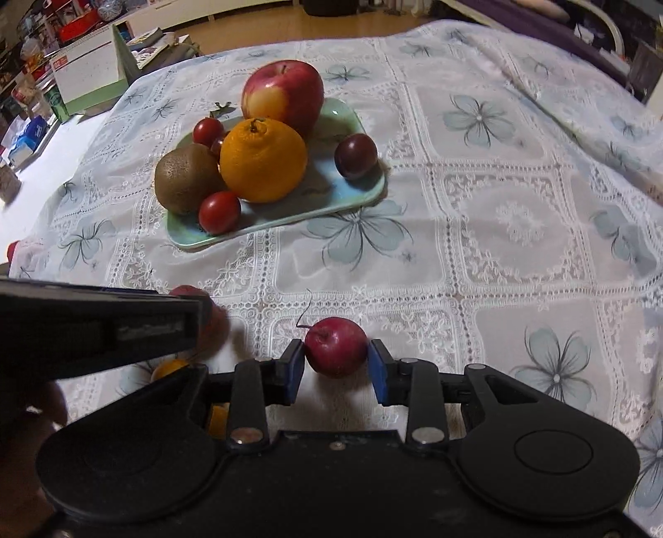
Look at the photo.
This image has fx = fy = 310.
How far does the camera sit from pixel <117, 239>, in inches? 9.1 inches
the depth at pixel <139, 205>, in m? 0.252 metres
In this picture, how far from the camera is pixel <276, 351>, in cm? 19.3 centimetres
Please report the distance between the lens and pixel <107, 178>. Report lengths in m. 0.277 metres
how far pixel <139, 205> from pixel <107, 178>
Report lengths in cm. 9.5 centimetres
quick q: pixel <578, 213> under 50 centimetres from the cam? yes
